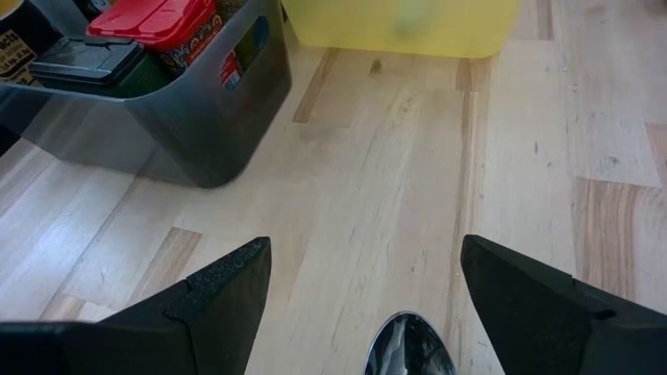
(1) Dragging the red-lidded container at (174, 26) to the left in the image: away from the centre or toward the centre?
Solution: away from the centre
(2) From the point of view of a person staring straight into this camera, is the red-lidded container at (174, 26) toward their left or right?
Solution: right
